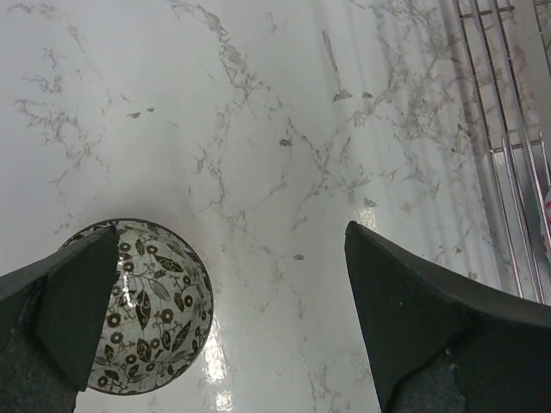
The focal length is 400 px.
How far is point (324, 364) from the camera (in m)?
0.32
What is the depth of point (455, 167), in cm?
32.7
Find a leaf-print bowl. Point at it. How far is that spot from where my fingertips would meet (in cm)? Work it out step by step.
Where the fingertips would meet: at (230, 233), depth ≈ 14.9 cm
Leaf-print bowl: at (156, 328), depth ≈ 30.3 cm
Ahead = object depth − fingertip depth = 30.3 − 14.9 = 15.4 cm
Right of the fingertips ≈ -5.9 cm
Down from the fingertips ≈ 9.2 cm
Straight-line distance = √(ahead² + right² + down²) = √(15.4² + (-5.9)² + 9.2²) = 18.9 cm
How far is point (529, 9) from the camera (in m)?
0.22
